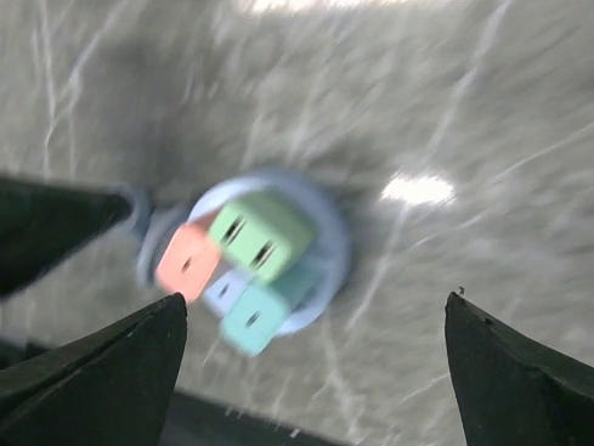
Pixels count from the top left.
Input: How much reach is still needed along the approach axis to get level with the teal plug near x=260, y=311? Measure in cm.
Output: 5.1 cm from the fingertips.
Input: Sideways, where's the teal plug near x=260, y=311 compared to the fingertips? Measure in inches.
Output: It comes to 1.2 in to the left.
